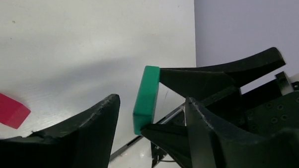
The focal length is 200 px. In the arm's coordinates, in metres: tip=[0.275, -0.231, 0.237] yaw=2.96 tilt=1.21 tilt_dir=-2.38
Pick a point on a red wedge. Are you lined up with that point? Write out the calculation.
Red wedge: pixel (12, 110)
Spot straight below the gripper: (141, 98)
Gap right in the picture ≈ -0.019 m
Gap up in the picture ≈ -0.029 m
Picture right, in the arm's axes = (cos(yaw), sin(yaw)) = (cos(2.96), sin(2.96)) = (-0.984, 0.181)
Picture up, in the arm's axes = (-sin(yaw), cos(yaw)) = (-0.181, -0.984)
Move = gap right * picture right + gap up * picture up = -0.019 * (-0.984, 0.181) + (-0.029) * (-0.181, -0.984) = (0.024, 0.025) m
New position = tip + move = (0.275, -0.231) + (0.024, 0.025) = (0.299, -0.206) m
Distance to move = sqrt(0.024^2 + 0.025^2) = 0.035 m
Lined up (within 0.02 m)? 0.035 >= 0.02, so no
